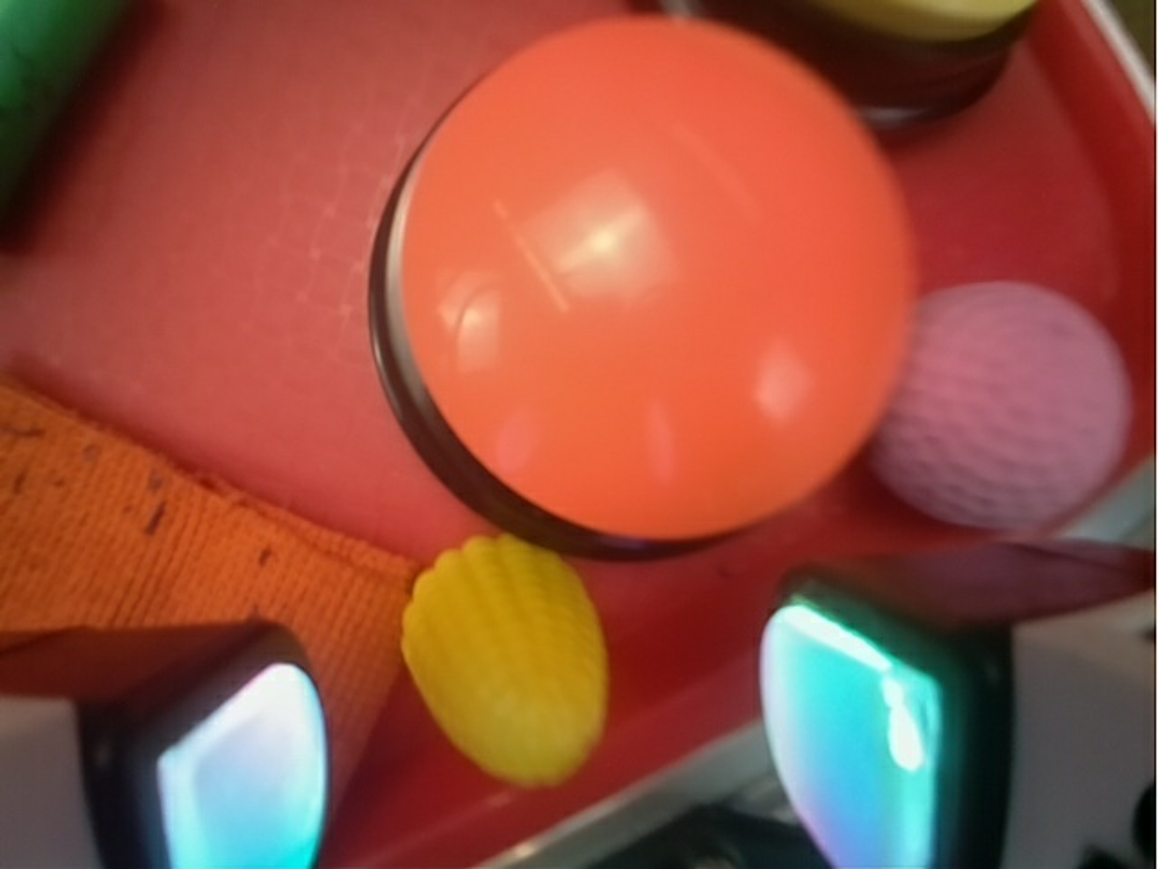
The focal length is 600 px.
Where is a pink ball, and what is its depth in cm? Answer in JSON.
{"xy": [1005, 410], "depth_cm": 7.9}
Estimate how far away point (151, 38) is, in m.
0.104
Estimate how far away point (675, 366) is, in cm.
7.6
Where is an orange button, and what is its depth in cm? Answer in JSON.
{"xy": [643, 274], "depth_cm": 7.5}
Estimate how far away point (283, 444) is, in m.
0.106
